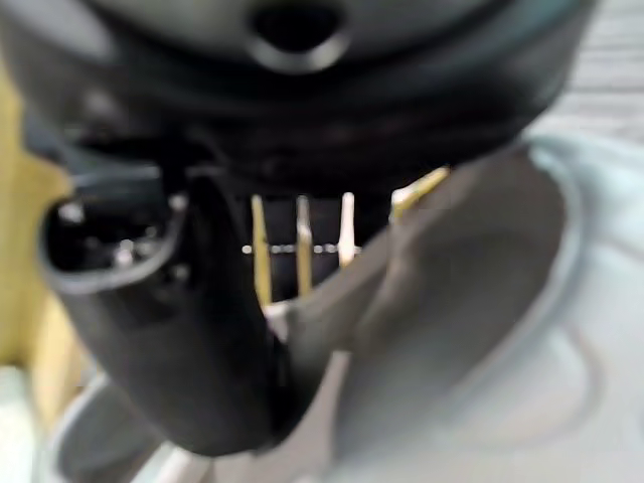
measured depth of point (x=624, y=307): 3 inches
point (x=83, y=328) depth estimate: 2 inches
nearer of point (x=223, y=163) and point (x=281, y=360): Point (x=223, y=163)
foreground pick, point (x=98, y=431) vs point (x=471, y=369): Point (x=471, y=369)
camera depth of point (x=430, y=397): 3 inches
